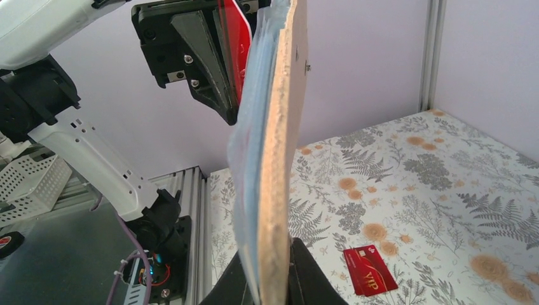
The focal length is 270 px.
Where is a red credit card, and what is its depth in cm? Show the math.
Pixel: (373, 281)
Endpoints: (351, 275), (385, 264)
Span in the image = sqrt((385 - 351)**2 + (275 - 264)**2) = 36 px
Actual span ~ 6.0 cm
Distance from the camera = focal length * actual span / span in the image = 270 * 6.0 / 36 = 45.0 cm
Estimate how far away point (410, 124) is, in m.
0.777
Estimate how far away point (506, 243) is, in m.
0.442
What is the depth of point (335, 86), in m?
0.770
